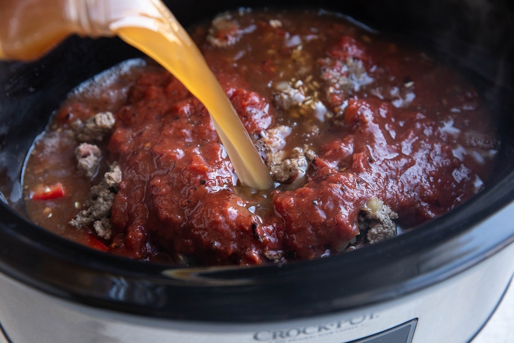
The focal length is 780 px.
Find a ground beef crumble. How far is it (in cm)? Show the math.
Position in the image: (100, 203)
Edges: (92, 224), (116, 163)
Apparent size = √((116 − 92)² + (224 − 163)²) = 66 px
True size ≈ 3.3 cm
Depth = focal length × true size / apparent size = 780 × 3.3 / 66 = 39.0 cm
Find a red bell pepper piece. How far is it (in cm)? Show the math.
Position in the image: (49, 192)
Edges: (30, 197), (64, 188)
Apparent size = √((64 − 30)² + (197 − 188)²) = 35 px
True size ≈ 1.8 cm
Depth = focal length × true size / apparent size = 780 × 1.8 / 35 = 40.1 cm
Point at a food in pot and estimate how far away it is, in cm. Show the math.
Position in the image: (304, 127)
Edges: (27, 178), (491, 120)
Apparent size = √((491 − 27)² + (178 − 120)²) = 468 px
True size ≈ 24.6 cm
Depth = focal length × true size / apparent size = 780 × 24.6 / 468 = 41.0 cm
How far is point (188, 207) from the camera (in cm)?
37.7
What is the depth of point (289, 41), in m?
0.48
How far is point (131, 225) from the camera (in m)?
0.39
